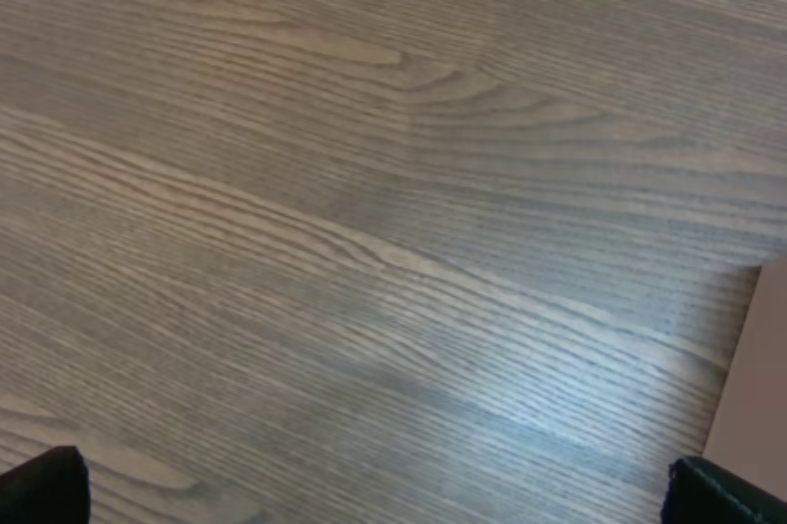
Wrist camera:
- Determine the axial distance between the fingertips and the box located at [777, 439]. Roughly is fine. Say it as you would aloud.
- eleven centimetres
- Compute the lateral displacement of the box located at [777, 439] from the center of the fingertips. Roughly is fine. Say it as you would aloud.
- right: sixteen centimetres
